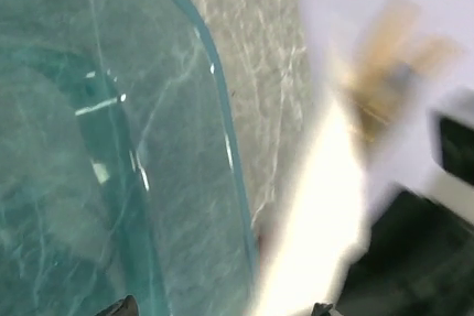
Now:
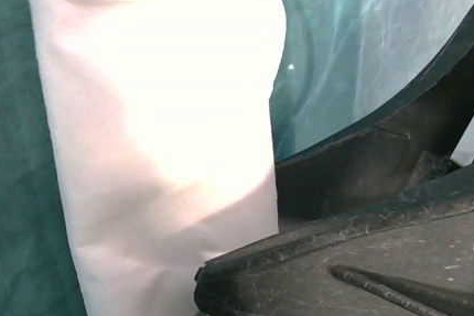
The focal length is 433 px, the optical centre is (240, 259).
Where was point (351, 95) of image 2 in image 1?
[142, 216]
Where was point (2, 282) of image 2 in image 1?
out of view
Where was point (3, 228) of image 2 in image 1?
out of view
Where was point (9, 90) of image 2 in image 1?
out of view
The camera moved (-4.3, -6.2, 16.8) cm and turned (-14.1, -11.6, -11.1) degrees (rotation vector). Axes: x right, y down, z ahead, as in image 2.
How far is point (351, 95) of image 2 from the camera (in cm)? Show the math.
Same point in image 1: (142, 216)
Lens distortion: small
With the camera's turn undone = (142, 216) rotated by (14.1, 11.6, 11.1) degrees = (249, 95)
Disparity in x = 249 - 351 = -102 px
Pixels from centre = 249 - 240 = 9 px
Depth = (focal length * move right - pixels from centre * move ahead) / disparity = (433 * (-4.3) - 9 * 16.8) / (-102) = (-1861.9 - 151.2) / (-102) = -2013.1 / (-102) = 19.7 cm
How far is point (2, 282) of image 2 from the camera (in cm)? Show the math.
Same point in image 1: out of view, so can't triangulate
Depth by eye ≈ 12.1 cm
